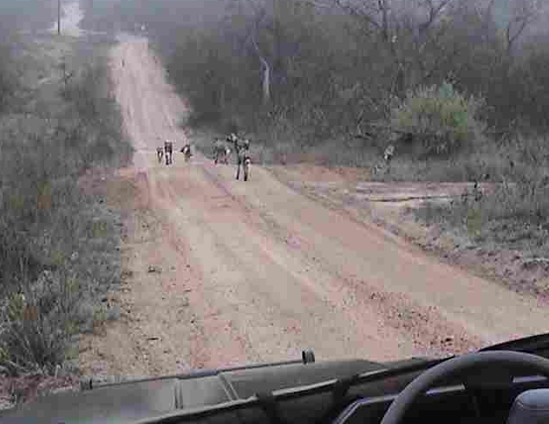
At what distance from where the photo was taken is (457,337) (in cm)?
785

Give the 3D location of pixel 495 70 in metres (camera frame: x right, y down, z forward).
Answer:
(5.43, -3.47, 24.73)

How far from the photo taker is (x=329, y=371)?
3589 mm

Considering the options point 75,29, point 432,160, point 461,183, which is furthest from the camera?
point 75,29

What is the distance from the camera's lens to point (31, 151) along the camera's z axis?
1890cm

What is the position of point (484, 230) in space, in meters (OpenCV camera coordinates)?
(2.36, 0.21, 11.29)

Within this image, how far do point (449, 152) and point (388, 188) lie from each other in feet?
13.7

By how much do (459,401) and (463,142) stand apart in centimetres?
1751

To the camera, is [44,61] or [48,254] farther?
[44,61]

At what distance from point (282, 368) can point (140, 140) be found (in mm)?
26333

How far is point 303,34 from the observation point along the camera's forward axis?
32803mm

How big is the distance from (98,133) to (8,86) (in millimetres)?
8155

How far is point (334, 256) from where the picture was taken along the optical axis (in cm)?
1095

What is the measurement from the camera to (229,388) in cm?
338

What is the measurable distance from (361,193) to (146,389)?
475 inches

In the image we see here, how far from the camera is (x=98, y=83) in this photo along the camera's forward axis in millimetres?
41571

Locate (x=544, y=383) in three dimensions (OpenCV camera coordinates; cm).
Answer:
(68, 43, 253)

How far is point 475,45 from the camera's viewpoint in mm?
28697

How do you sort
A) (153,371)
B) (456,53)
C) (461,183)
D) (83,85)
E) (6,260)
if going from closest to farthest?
(153,371) → (6,260) → (461,183) → (456,53) → (83,85)

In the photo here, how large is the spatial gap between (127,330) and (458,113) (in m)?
13.3

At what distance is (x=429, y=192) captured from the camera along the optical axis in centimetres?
1505

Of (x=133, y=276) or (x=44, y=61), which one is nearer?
(x=133, y=276)

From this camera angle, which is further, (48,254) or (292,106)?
(292,106)
